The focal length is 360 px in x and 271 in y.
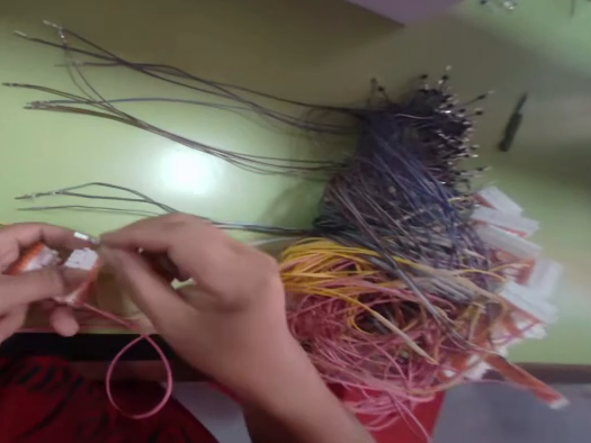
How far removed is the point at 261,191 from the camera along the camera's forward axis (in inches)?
13.15

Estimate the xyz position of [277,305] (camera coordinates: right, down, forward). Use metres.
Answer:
(-0.008, 0.045, 0.163)

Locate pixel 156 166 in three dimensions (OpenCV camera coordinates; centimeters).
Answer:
(-9.8, -5.6, 26.4)

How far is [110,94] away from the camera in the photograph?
0.236 m

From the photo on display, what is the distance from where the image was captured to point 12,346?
0.568 ft

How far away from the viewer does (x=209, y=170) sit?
296 millimetres

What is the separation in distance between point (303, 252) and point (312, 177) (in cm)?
10.7

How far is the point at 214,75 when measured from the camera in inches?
13.90

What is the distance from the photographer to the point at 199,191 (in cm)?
29.0

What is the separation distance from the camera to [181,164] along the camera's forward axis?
279 millimetres

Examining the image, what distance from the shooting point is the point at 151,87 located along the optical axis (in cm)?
26.1

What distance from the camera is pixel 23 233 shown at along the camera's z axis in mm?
167

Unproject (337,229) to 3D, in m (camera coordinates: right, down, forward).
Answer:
(0.028, 0.007, 0.331)
